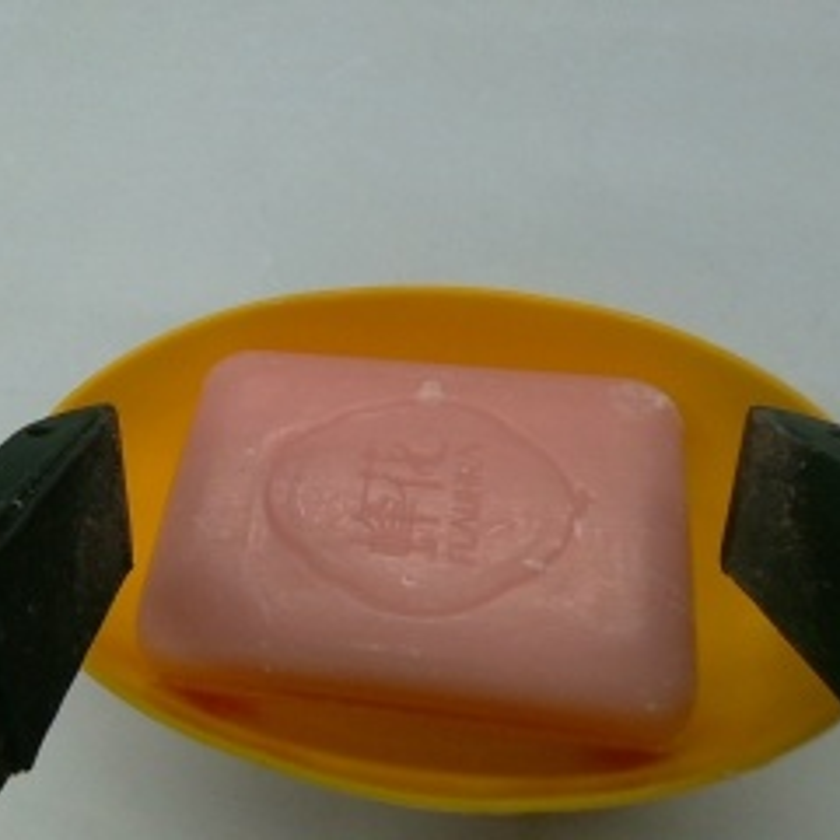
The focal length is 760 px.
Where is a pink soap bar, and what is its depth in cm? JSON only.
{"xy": [421, 551], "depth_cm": 10.5}
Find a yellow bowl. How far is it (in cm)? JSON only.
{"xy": [411, 761], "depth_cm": 10.4}
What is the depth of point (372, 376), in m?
0.12
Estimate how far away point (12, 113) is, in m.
0.25
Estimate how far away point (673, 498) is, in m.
0.11
